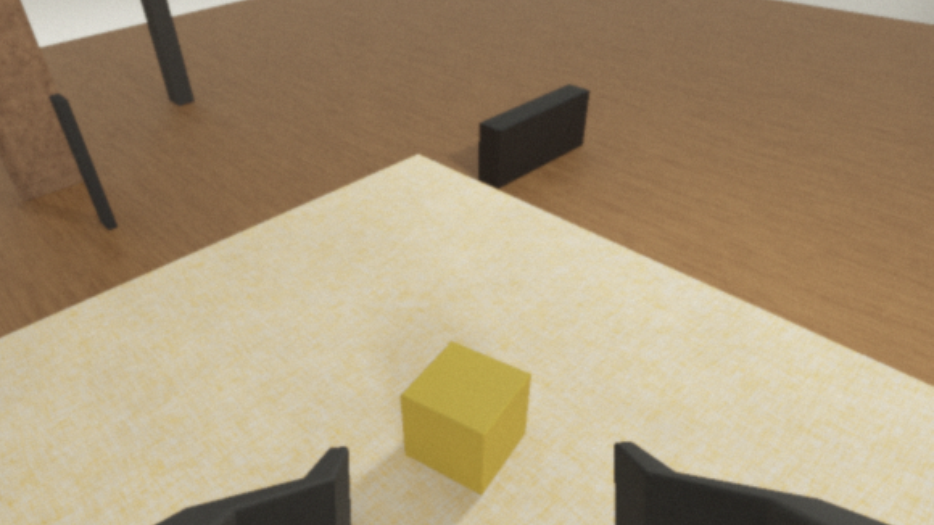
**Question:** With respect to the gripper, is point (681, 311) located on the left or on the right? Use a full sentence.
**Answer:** In this image, point (681, 311) sits on the gripper's right.

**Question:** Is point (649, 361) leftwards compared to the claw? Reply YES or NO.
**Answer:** NO.

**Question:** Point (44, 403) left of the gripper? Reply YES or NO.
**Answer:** YES.

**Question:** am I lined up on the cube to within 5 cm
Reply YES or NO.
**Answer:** YES.

